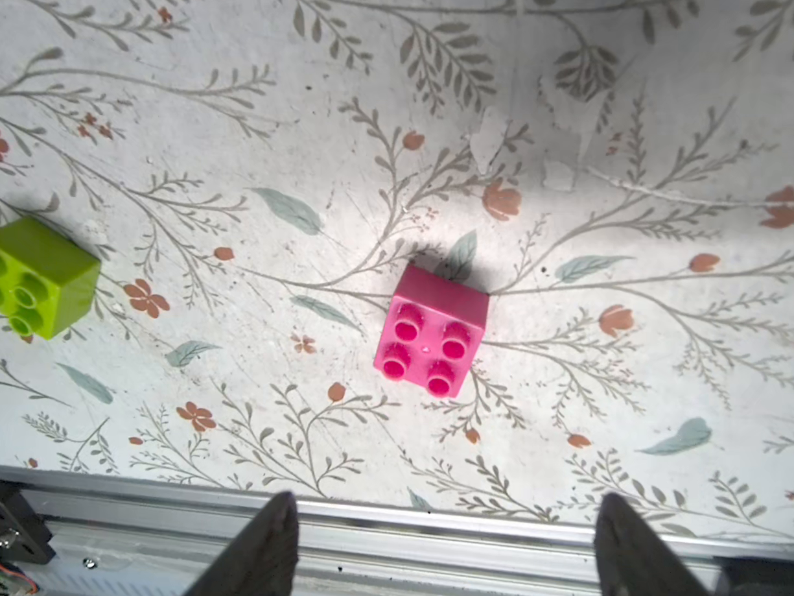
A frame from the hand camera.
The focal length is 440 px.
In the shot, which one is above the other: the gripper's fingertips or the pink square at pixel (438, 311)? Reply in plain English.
The pink square at pixel (438, 311) appears above the gripper's fingertips in the shot.

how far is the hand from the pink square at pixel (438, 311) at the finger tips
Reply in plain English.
0.058 meters from the fingertips.

